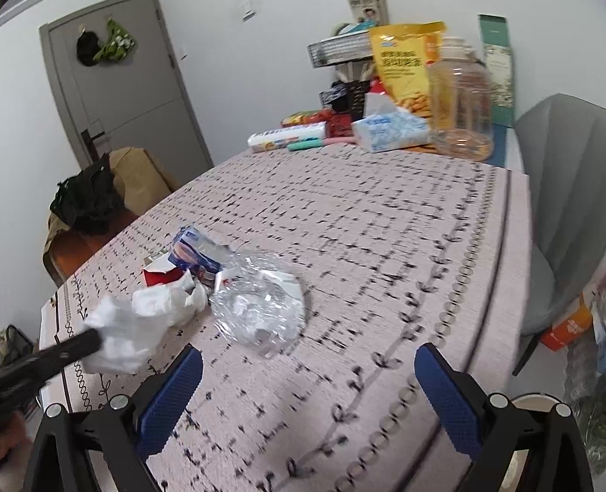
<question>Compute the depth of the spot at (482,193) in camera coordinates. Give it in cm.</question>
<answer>Roughly 30.7 centimetres from the viewpoint.</answer>
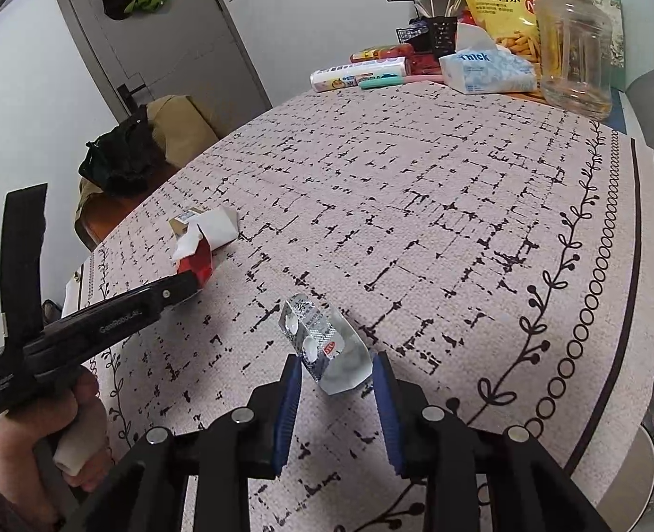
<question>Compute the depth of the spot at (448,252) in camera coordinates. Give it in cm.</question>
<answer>Roughly 16.9 centimetres from the viewpoint.</answer>
